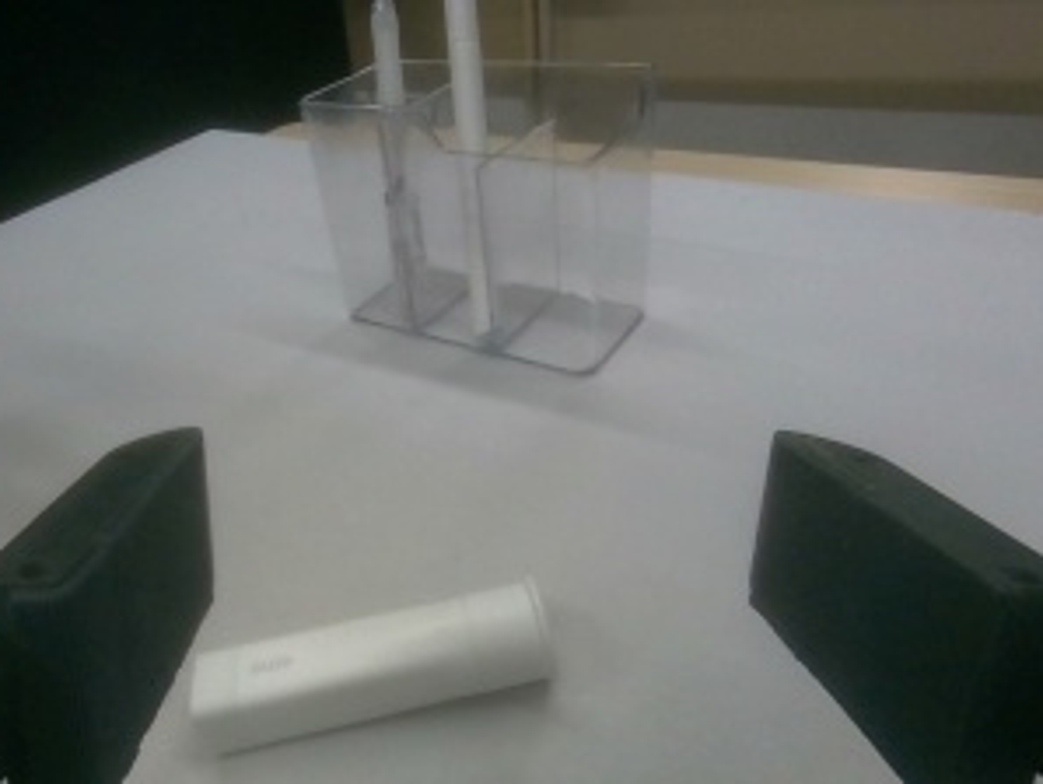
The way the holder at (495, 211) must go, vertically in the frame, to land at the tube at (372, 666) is down.
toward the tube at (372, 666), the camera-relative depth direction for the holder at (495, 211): closer
